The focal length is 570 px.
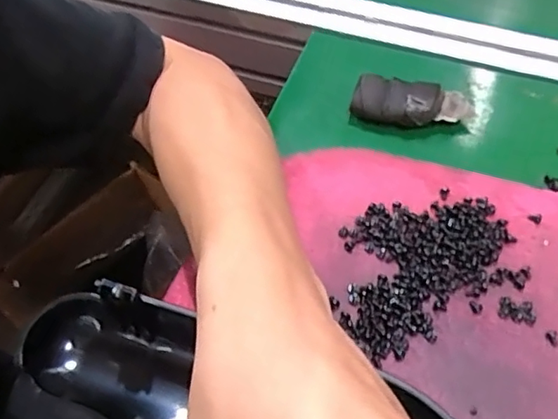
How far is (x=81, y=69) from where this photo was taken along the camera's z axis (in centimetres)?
30.3

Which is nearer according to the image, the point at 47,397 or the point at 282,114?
the point at 47,397

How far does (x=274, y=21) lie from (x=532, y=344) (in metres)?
0.285

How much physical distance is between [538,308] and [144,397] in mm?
189

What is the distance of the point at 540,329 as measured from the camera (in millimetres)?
269

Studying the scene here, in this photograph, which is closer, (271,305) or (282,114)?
(271,305)

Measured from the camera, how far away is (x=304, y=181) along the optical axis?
317 mm

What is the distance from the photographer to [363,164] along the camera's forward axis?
327 mm

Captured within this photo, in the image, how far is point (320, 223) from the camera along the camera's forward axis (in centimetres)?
30.1

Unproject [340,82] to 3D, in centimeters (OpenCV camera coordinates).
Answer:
(3.9, -8.1, 36.4)

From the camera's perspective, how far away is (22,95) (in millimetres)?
290

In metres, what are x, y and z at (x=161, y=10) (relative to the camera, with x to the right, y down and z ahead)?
(-0.093, -0.158, 0.450)

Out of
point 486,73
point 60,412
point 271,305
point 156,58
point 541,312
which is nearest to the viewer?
point 271,305

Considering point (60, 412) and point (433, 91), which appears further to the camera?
point (433, 91)

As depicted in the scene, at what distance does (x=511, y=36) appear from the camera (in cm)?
40.2

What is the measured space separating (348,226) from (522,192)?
99 mm

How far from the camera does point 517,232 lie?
298 mm

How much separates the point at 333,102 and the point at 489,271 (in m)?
0.144

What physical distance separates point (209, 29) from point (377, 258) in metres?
0.260

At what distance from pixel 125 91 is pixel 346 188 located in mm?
135

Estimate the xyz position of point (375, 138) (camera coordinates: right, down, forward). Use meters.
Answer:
(0.060, -0.044, 0.352)

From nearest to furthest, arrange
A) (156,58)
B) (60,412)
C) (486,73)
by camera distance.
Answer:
(60,412) → (156,58) → (486,73)

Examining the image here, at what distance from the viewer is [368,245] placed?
293mm
